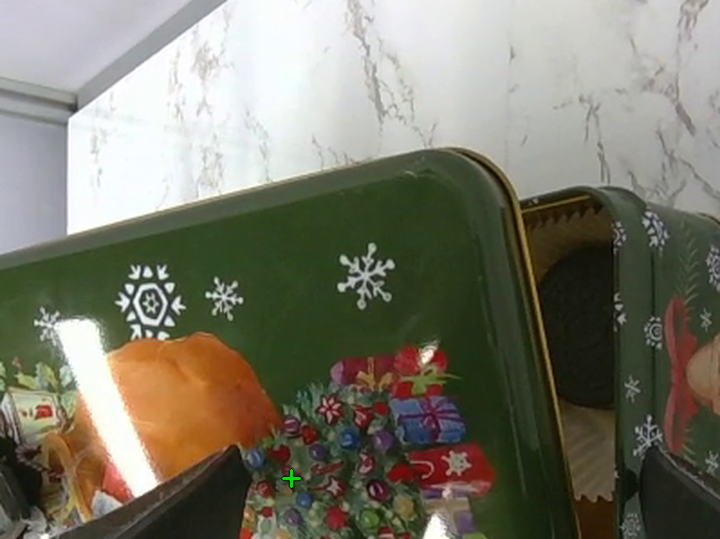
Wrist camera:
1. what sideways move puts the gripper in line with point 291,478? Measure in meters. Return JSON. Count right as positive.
{"right_m": -0.032}
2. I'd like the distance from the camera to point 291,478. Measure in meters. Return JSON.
{"estimate_m": 0.150}
